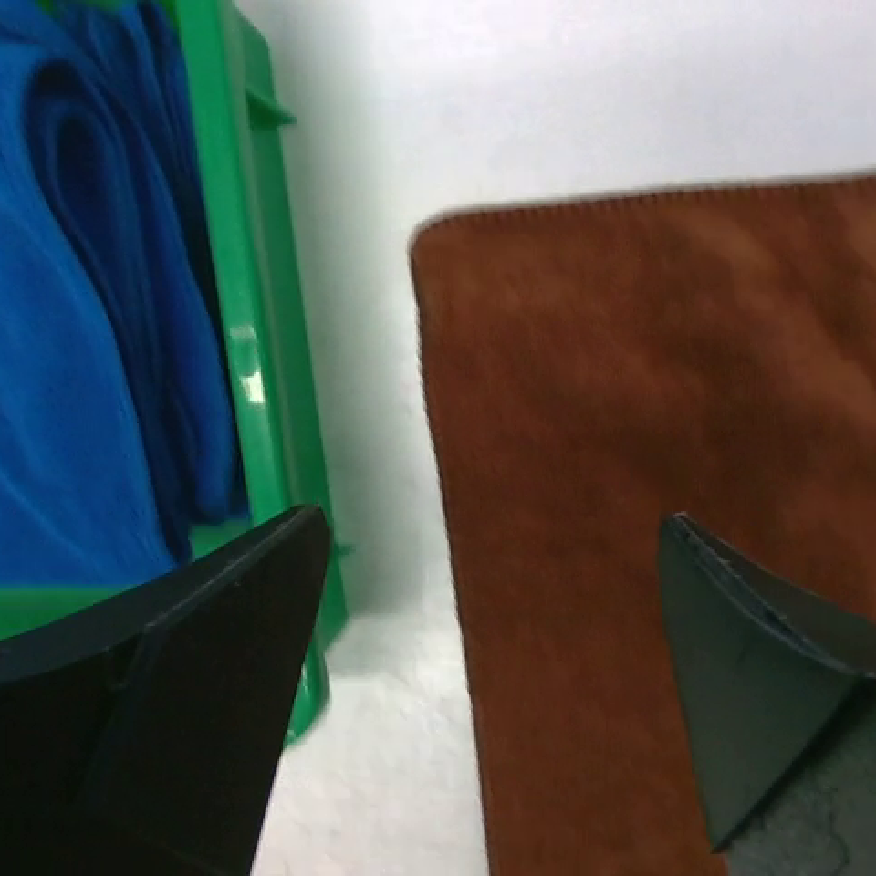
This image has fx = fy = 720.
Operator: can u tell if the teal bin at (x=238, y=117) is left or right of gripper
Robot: Left!
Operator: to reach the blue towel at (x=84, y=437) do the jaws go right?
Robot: no
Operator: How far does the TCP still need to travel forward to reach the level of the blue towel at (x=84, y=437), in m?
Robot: Looks like 0.046 m.
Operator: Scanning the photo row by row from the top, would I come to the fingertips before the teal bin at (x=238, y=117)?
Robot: No.
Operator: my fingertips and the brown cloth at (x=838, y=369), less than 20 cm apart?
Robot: yes
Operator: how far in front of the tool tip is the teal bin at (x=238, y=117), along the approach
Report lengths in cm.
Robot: Around 11.2 cm to go.
